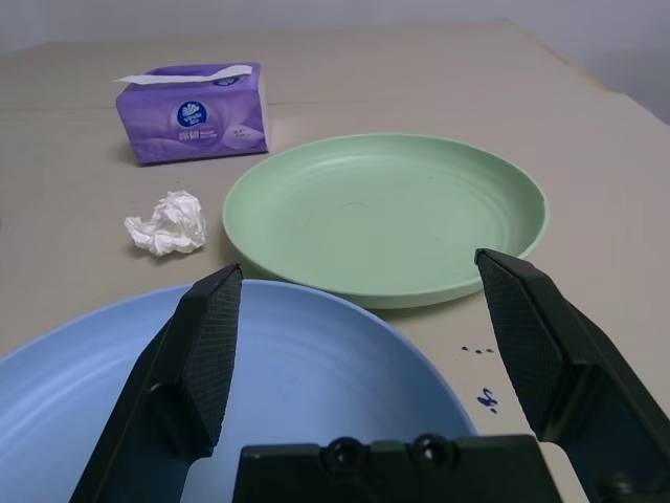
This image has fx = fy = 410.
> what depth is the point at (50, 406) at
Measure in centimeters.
roughly 17 cm
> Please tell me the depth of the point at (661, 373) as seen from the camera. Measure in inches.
roughly 7 in
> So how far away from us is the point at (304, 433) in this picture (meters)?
roughly 0.16 m
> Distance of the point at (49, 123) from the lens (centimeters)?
roughly 44 cm
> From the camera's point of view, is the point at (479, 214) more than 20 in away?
no
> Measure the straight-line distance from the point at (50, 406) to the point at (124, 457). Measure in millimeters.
roughly 140 mm
